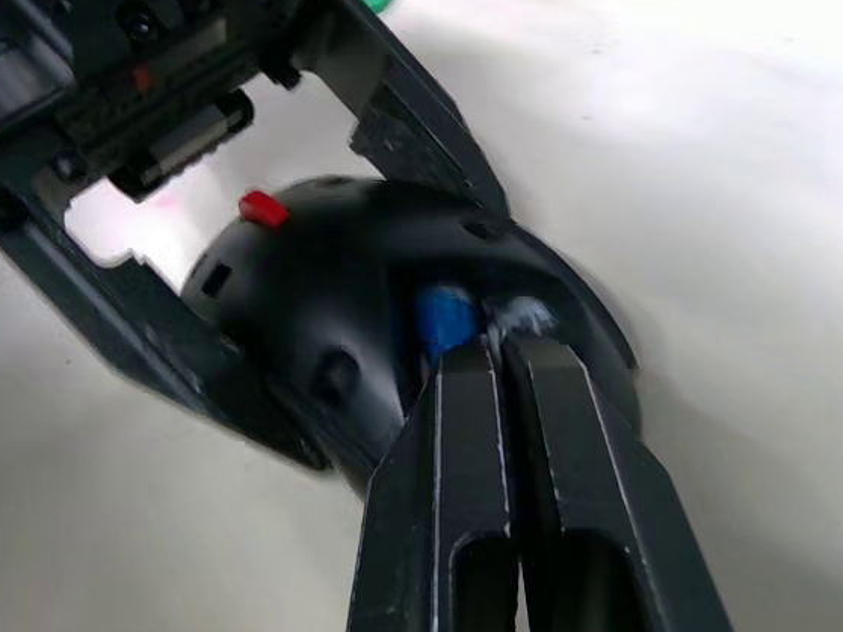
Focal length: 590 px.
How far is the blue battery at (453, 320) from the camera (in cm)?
11.0
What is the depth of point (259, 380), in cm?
10.7
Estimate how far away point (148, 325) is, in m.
0.096
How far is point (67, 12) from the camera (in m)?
0.093
